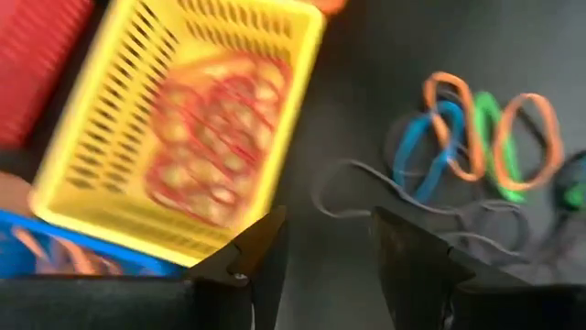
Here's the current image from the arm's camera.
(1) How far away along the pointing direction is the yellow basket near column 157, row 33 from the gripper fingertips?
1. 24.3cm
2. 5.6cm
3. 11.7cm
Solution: 3.
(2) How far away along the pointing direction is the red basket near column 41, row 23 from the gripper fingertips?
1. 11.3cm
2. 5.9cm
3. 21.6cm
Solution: 1.
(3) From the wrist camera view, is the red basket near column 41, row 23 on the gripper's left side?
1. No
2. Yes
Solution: 2.
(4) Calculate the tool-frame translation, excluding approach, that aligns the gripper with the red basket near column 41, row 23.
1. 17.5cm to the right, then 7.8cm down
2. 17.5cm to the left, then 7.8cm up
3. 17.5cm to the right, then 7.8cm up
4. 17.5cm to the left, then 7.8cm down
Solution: 2.
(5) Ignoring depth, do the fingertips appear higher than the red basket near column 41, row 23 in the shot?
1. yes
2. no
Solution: 2.
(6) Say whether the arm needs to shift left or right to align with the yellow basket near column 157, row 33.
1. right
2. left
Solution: 2.
